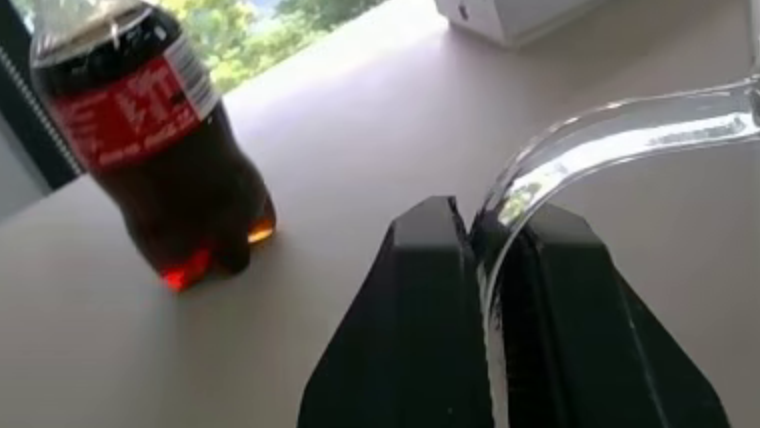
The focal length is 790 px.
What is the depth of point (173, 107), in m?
0.28
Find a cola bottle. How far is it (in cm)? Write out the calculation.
Location: (127, 91)
Edges: (64, 134), (196, 58)
Apparent size = √((196 − 64)² + (134 − 58)²) = 152 px
Physical size ≈ 5.4 cm
Depth = focal length × physical size / apparent size = 790 × 5.4 / 152 = 28.1 cm
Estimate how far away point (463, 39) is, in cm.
43.3
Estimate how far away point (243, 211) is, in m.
0.31
